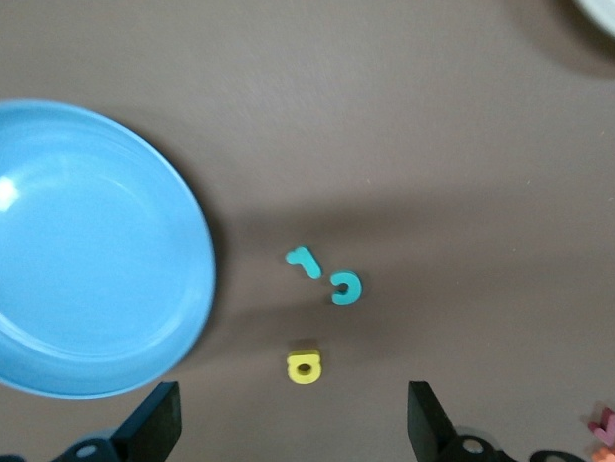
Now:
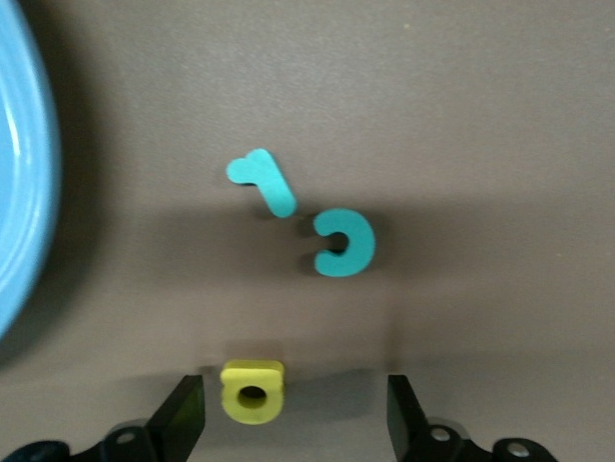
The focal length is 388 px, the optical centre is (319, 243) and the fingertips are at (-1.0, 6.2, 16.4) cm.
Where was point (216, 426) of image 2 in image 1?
[284, 387]
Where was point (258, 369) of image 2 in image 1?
[306, 354]
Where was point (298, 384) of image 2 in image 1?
[328, 360]
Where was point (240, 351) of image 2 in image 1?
[296, 345]
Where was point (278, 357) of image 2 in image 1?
[316, 347]
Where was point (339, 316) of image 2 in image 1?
[347, 323]
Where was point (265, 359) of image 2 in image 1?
[309, 349]
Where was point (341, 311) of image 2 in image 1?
[348, 321]
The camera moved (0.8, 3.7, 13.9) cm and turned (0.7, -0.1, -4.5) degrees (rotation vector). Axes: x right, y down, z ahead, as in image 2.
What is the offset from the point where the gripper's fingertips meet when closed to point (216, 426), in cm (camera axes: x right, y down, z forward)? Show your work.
Match in image 1: (284, 387)
Lens distortion: small
Without the rotation = (284, 387) rotated by (-0.7, 0.1, 4.5) degrees = (273, 389)
Disparity in x = 273 - 216 = 57 px
Pixels from centre = 273 - 319 = -46 px
Depth = (focal length × move right - pixels from centre × move ahead) / disparity = (388 × 0.8 - (-46) × 13.9) / 57 = (310.4 - (-639.4)) / 57 = 949.8 / 57 = 16.7 cm
Right of the camera = (x - centre x) × depth / focal length = (216 - 319) × 16.7 / 388 = -4.4 cm
Down from the camera = (y - centre y) × depth / focal length = (426 - 243) × 16.7 / 388 = 7.9 cm
From the fingertips = (right, down, depth) - fingertips = (-4.4, 7.9, 16.7) - (-1.0, 6.2, 16.4) = (-3.4, 1.7, 0.3) cm
Is that point where the fingertips would close? maybe
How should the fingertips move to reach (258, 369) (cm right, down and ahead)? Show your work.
Match in image 1: (306, 354)
Lens distortion: small
Without the rotation = (306, 354) rotated by (-0.7, 0.1, 4.5) degrees = (298, 358)
Disparity in x = 298 - 258 = 40 px
Pixels from centre = 298 - 319 = -21 px
Depth = (focal length × move right - pixels from centre × move ahead) / disparity = (388 × 0.8 - (-21) × 13.9) / 40 = (310.4 - (-291.9)) / 40 = 602.3 / 40 = 15.1 cm
Right of the camera = (x - centre x) × depth / focal length = (258 - 319) × 15.1 / 388 = -2.4 cm
Down from the camera = (y - centre y) × depth / focal length = (369 - 243) × 15.1 / 388 = 4.9 cm
From the fingertips = (right, down, depth) - fingertips = (-2.4, 4.9, 15.1) - (-1.0, 6.2, 16.4) = (-1.4, -1.3, -1.3) cm
Is that point where the fingertips would close? maybe
